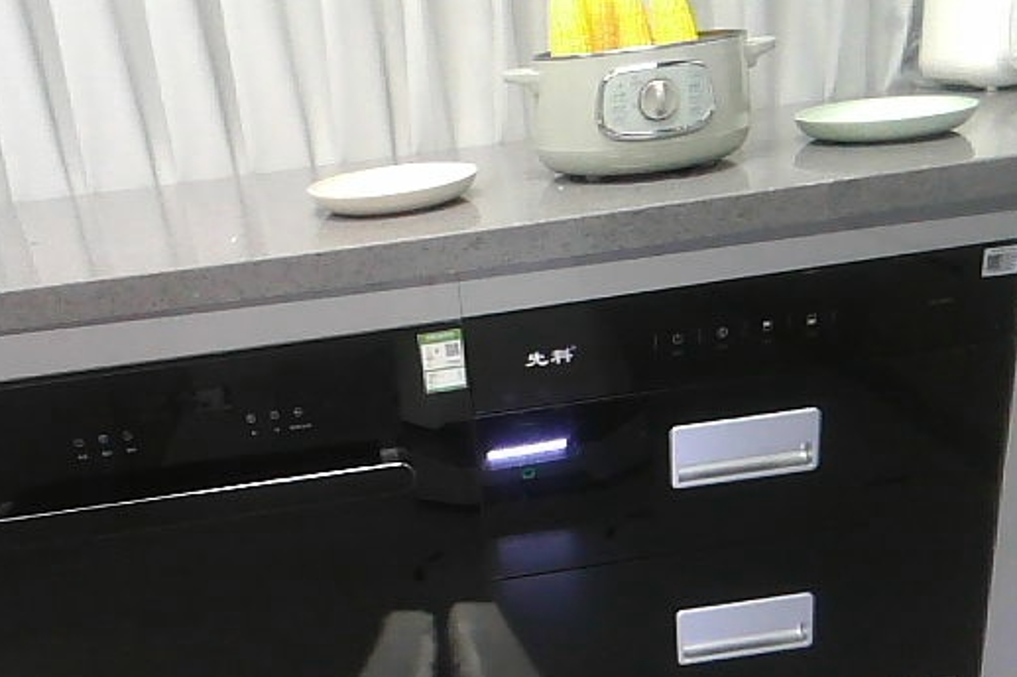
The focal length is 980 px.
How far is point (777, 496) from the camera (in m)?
1.102
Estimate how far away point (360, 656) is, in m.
1.131
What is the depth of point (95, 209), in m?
1.356
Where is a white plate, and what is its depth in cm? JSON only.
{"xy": [431, 180], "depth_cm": 114.7}
